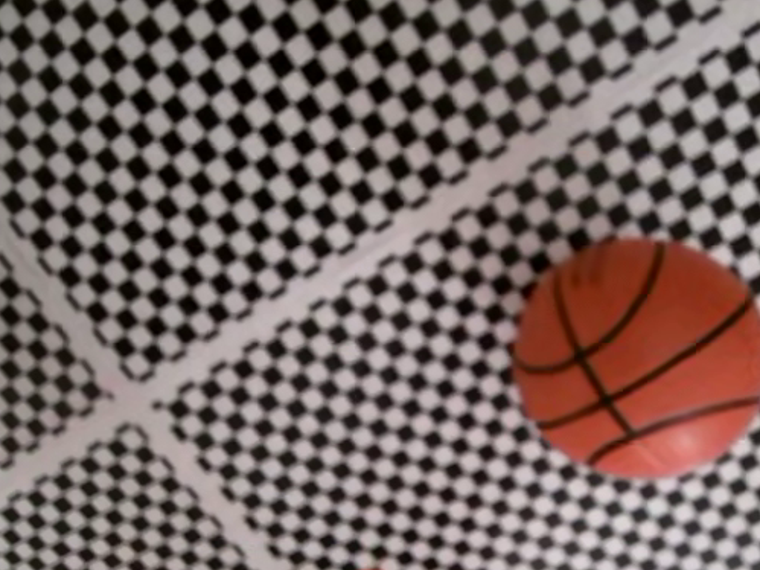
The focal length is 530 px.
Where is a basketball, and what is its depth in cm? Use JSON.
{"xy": [645, 355], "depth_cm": 11.7}
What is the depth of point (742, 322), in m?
0.119
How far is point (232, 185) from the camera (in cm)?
17.0
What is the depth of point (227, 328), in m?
0.179
